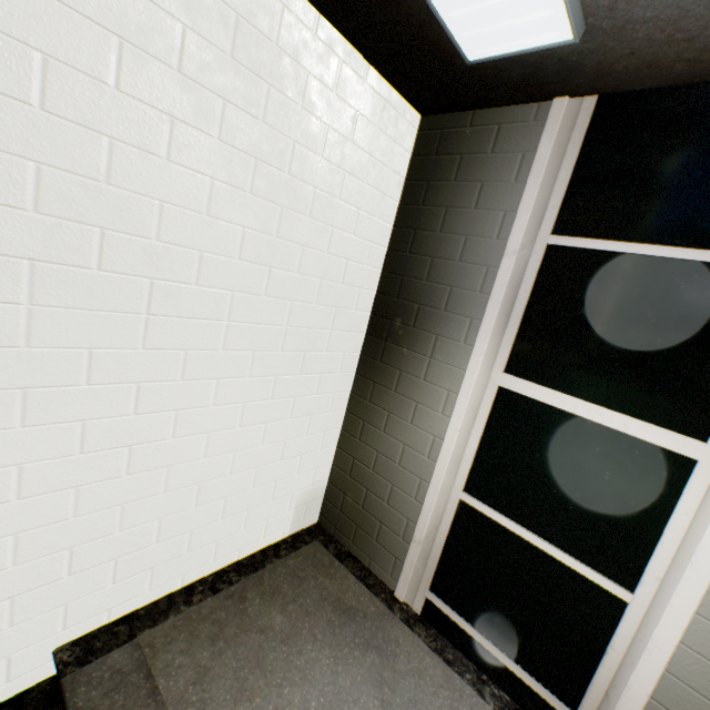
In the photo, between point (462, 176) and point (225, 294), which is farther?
point (462, 176)

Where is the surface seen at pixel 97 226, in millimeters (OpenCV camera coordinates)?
(-1012, -503, 1393)

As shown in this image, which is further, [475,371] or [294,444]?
[294,444]

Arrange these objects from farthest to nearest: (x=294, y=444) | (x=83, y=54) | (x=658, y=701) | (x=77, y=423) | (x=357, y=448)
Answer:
1. (x=357, y=448)
2. (x=294, y=444)
3. (x=658, y=701)
4. (x=77, y=423)
5. (x=83, y=54)

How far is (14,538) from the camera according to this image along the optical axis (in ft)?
4.99

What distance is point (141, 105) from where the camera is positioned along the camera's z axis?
1.38 metres

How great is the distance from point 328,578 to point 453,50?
132 inches

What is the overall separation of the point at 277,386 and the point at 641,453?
210 centimetres

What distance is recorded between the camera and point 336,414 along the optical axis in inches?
114

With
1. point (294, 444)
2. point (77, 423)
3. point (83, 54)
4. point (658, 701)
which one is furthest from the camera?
point (294, 444)

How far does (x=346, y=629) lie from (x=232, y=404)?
162 cm

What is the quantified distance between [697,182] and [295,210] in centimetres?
203

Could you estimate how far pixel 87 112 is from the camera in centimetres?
127

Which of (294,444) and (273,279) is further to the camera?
(294,444)

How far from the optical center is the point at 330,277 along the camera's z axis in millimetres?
2375

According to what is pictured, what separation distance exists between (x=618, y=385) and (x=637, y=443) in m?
0.31

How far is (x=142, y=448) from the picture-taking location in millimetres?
1807

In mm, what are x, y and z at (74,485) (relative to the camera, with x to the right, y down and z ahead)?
(-1285, 598, 1629)

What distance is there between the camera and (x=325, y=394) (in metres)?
2.72

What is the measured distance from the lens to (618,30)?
1.44 meters

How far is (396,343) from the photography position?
265 centimetres

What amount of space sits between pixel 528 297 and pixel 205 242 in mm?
1887

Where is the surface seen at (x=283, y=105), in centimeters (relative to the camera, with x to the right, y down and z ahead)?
(-36, -125, 178)
